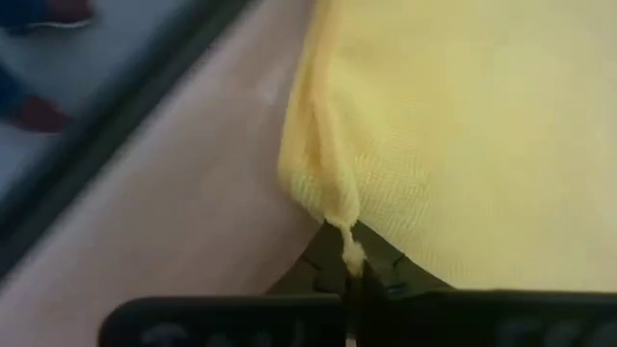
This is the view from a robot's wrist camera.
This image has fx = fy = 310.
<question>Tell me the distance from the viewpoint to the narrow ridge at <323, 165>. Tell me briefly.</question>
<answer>The estimated depth of the narrow ridge at <323, 165> from the camera is 4.2 in.</answer>
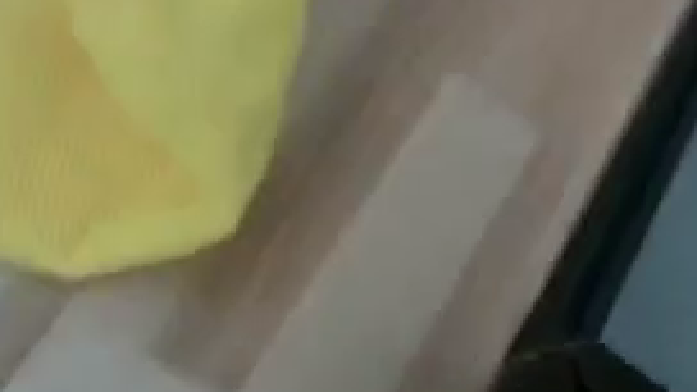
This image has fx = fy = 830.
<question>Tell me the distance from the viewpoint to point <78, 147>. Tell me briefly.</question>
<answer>The estimated depth of point <78, 147> from the camera is 8.2 in.</answer>
